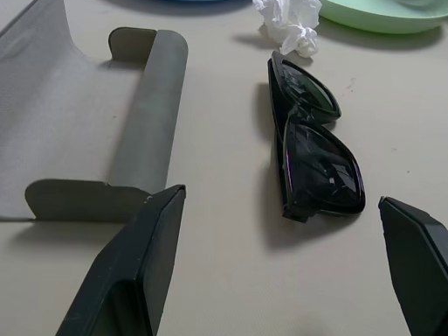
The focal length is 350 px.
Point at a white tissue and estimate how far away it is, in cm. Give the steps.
Location: (289, 10)
Endpoints: (262, 15), (318, 16)
Apparent size = √((318 - 262)² + (16 - 15)²) = 56 px
True size ≈ 4.8 cm
Depth = focal length · true size / apparent size = 350 · 4.8 / 56 = 30.0 cm
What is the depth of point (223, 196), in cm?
18.0
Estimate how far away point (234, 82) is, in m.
0.262
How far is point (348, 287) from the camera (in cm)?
15.1
